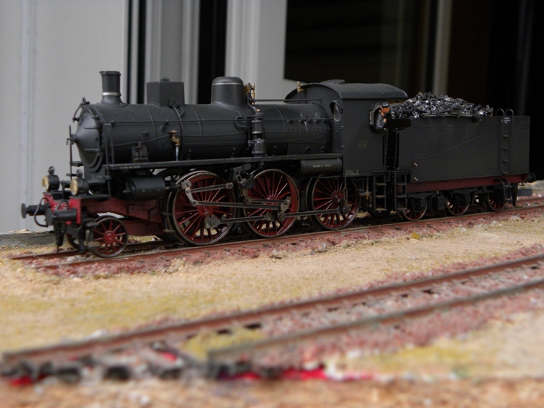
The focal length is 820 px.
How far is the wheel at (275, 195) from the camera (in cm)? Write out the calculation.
Endpoints: (271, 169), (271, 237)
Physical span ~ 2.1 cm
Apparent span = 237 - 169 = 68 px
Depth = focal length * physical span / apparent span = 820 * 2.1 / 68 = 25.3 cm
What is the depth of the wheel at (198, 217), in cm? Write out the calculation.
Endpoints: (201, 171), (201, 245)
Physical span ~ 2.2 cm
Apparent span = 245 - 171 = 74 px
Depth = focal length * physical span / apparent span = 820 * 2.2 / 74 = 24.4 cm
